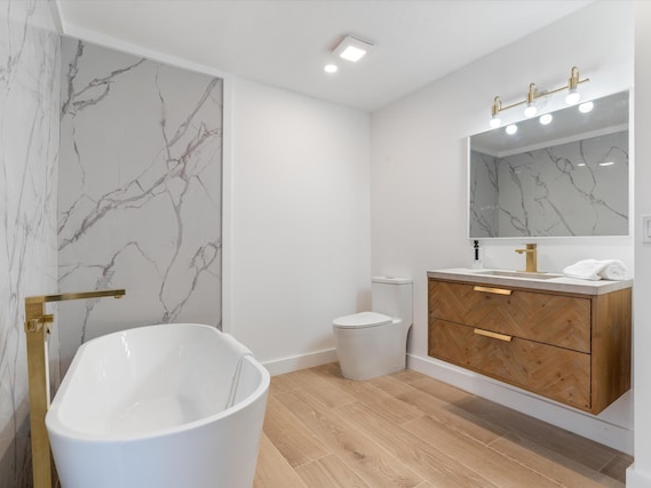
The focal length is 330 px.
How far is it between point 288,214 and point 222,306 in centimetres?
95

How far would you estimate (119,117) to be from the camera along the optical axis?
222cm

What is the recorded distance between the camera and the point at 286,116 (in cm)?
291

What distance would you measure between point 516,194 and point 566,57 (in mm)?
833

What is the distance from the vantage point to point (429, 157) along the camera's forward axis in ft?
9.15

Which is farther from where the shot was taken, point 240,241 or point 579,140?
point 240,241

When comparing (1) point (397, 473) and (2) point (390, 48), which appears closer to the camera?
(1) point (397, 473)

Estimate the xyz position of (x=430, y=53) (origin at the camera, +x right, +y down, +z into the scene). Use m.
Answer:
(0.74, -1.35, 2.34)

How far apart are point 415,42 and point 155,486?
8.62ft

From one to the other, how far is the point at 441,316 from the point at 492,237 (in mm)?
709

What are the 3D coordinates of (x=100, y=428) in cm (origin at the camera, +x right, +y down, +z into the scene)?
(-111, 91, 163)

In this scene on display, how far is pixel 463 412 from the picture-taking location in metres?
2.15

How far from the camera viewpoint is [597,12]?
182 cm

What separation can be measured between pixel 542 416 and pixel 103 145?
3272mm

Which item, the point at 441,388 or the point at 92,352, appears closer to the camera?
the point at 92,352

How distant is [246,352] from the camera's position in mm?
1678

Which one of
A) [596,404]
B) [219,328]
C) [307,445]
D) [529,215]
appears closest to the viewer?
[596,404]

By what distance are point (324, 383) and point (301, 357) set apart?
38 centimetres

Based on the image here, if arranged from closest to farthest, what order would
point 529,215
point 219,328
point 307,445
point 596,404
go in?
point 596,404 < point 307,445 < point 529,215 < point 219,328

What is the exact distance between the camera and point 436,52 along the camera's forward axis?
2330mm

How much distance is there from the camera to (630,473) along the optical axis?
1.41 m

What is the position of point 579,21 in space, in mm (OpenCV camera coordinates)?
(1453, -1276, 1895)

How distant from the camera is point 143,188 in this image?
2301 millimetres
